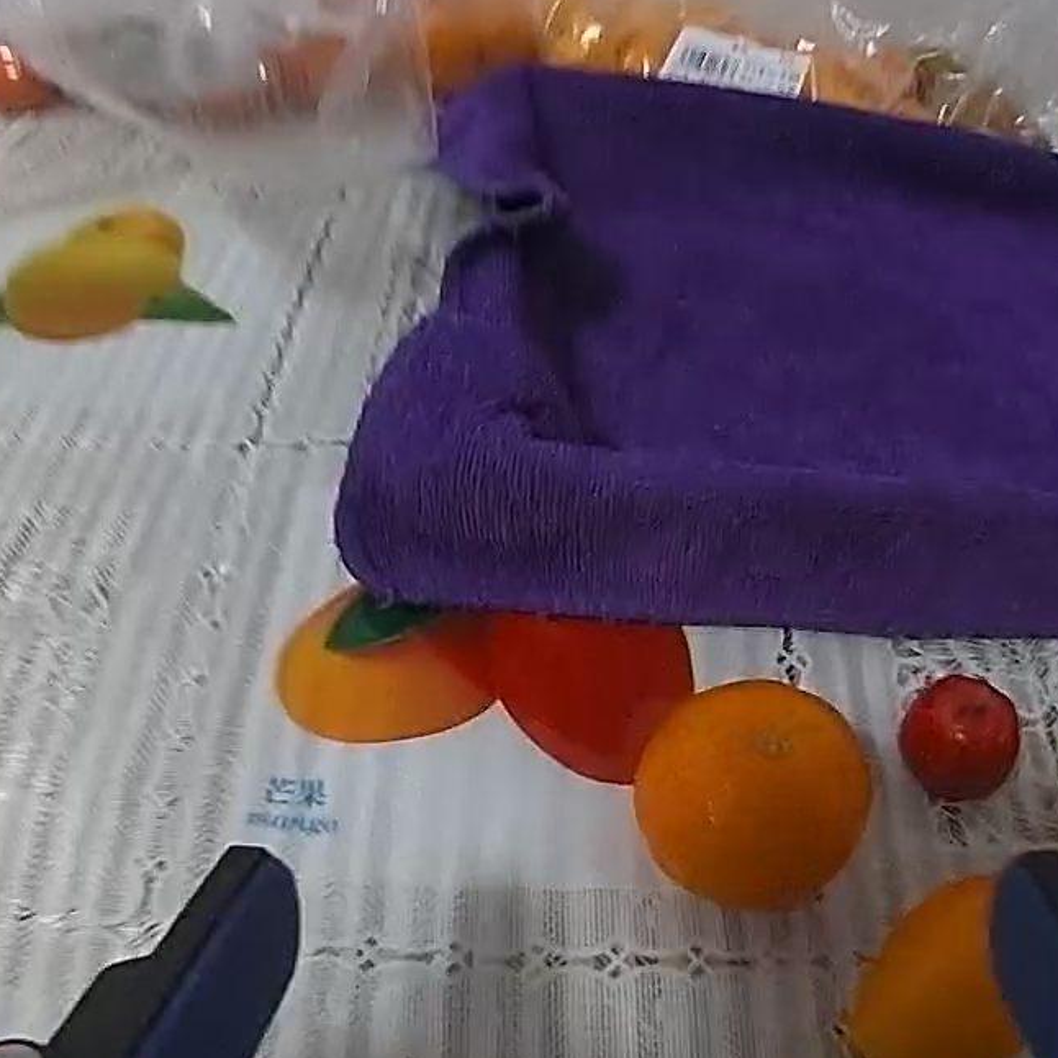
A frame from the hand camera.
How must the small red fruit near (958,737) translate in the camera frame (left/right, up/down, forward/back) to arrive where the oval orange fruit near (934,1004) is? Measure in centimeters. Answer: 1.6 cm left, 3.6 cm down, 4.5 cm back
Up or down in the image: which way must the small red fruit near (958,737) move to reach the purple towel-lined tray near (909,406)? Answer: up
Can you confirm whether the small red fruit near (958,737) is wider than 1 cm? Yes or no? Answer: yes
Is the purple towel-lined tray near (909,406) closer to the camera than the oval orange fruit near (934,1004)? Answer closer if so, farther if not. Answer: farther
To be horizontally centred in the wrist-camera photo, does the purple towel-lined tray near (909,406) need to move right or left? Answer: left
